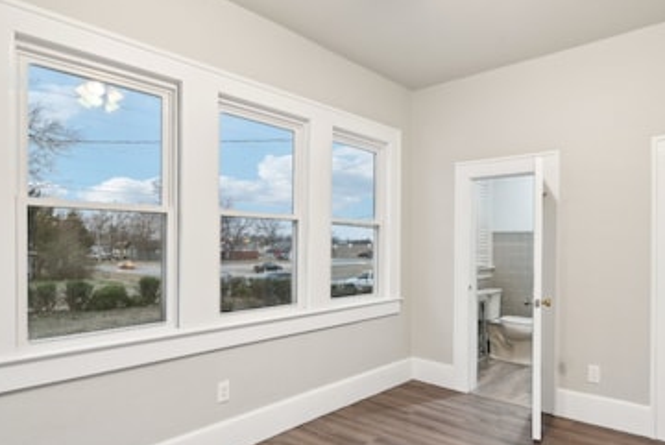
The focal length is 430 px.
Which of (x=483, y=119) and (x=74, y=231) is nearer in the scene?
(x=74, y=231)

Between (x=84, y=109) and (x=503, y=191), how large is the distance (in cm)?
465

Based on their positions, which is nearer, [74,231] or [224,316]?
[74,231]

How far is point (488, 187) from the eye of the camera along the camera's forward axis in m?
5.47

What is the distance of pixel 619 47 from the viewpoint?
2.76 meters

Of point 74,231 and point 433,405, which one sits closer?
point 74,231

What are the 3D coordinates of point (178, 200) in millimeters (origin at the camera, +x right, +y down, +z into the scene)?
(-822, -114, 2553)

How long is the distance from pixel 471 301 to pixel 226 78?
2524 millimetres

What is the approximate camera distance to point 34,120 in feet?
7.31

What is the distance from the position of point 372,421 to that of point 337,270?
1.17 meters

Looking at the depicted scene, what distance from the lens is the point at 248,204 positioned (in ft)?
9.78

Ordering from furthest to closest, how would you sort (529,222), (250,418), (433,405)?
(529,222), (433,405), (250,418)

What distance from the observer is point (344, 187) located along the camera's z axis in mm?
3617

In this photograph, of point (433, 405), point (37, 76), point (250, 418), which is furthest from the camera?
point (433, 405)

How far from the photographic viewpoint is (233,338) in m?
2.70

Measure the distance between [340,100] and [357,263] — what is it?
134cm

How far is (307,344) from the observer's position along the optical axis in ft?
10.2

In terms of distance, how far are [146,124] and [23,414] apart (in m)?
1.50

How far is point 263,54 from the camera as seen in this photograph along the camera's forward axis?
9.66ft

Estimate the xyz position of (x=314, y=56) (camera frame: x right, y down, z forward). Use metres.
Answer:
(-0.09, -1.21, 3.25)

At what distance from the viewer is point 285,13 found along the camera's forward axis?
2879 mm

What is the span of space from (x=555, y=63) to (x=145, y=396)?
3449 mm

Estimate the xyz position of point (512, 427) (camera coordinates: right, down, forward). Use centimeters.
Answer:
(126, 142, 276)
